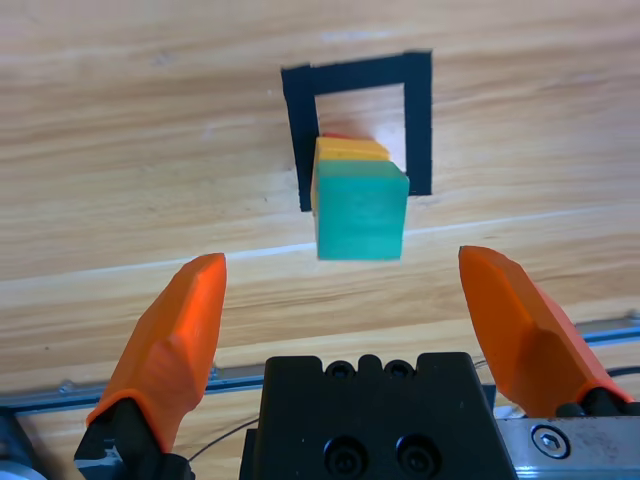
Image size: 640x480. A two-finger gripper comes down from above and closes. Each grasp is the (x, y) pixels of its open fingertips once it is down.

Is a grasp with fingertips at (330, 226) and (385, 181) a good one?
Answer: No

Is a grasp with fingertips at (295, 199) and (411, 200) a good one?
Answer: Yes

